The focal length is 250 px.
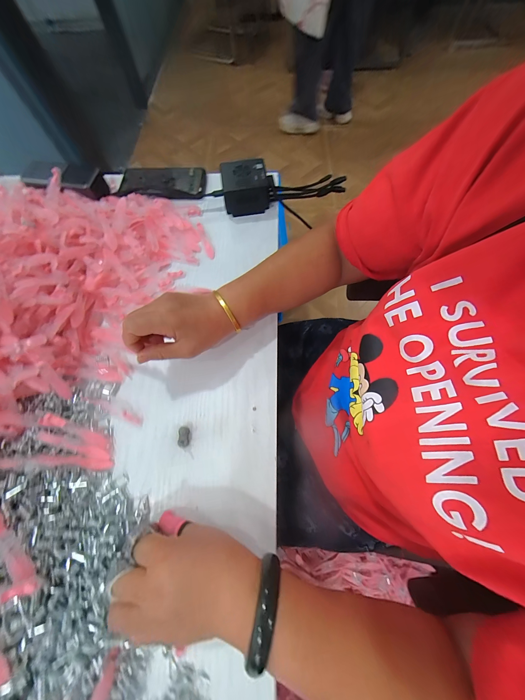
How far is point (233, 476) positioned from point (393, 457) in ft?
0.576

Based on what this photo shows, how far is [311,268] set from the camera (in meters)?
0.317

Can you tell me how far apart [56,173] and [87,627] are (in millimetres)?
580

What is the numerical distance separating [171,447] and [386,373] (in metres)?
0.264

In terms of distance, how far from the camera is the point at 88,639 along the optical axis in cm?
21.9

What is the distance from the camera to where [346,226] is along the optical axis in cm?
30.1

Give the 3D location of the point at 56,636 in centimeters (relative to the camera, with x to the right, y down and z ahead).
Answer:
(-17.8, 24.7, 21.2)

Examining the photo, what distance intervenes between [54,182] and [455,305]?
57.0cm

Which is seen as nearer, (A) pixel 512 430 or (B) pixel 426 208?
(A) pixel 512 430

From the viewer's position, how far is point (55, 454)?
0.287m

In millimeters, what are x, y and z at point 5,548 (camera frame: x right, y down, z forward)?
(-233, 180, 223)

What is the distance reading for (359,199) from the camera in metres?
0.291

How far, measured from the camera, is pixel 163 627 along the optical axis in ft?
0.643

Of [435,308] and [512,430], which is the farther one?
[435,308]

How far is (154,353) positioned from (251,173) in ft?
1.123

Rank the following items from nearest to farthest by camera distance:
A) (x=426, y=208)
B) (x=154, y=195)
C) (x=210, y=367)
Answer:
(x=426, y=208) < (x=210, y=367) < (x=154, y=195)

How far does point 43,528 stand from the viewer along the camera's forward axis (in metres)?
0.249

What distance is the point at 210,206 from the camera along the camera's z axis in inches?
17.83

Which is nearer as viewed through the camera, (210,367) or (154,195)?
(210,367)

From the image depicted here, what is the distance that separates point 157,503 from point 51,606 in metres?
0.107

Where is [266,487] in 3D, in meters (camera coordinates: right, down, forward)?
(0.004, 0.160, 0.285)

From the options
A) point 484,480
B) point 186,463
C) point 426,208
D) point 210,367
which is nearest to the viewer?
point 484,480

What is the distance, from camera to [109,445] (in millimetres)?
301
